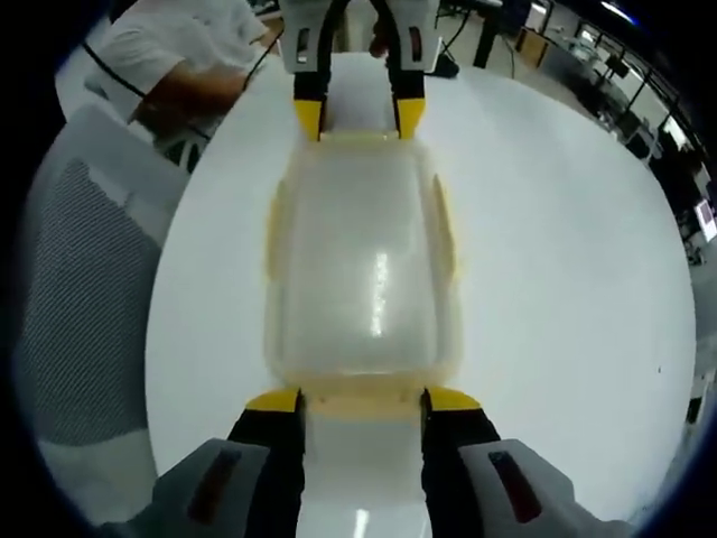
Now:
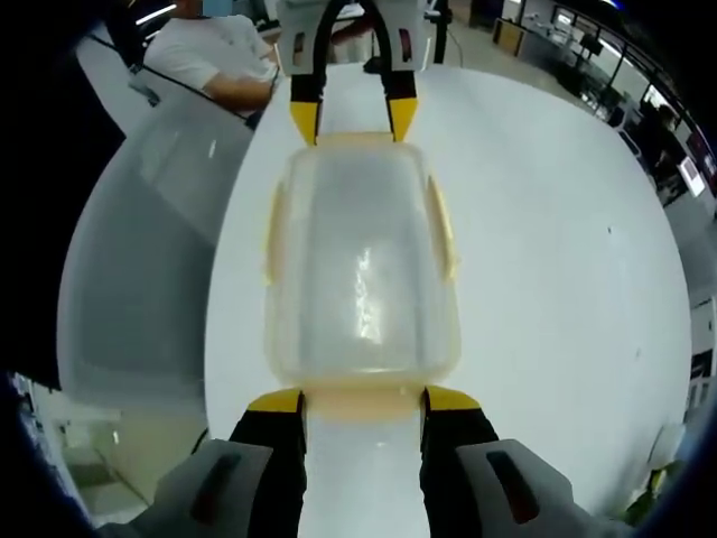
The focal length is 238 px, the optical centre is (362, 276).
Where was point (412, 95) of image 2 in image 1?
moved
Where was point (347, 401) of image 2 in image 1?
moved
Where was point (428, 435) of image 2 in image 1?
on the gripper
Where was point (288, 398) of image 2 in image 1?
on the gripper
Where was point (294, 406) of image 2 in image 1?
on the gripper
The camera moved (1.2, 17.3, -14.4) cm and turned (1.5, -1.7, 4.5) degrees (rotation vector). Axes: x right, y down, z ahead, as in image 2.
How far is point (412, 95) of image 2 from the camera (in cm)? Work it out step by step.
Match in image 1: it moved, so can't triangulate
Estimated depth ≈ 13.5 cm
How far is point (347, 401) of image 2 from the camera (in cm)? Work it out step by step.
Match in image 1: it moved, so can't triangulate
Estimated depth ≈ 11.1 cm
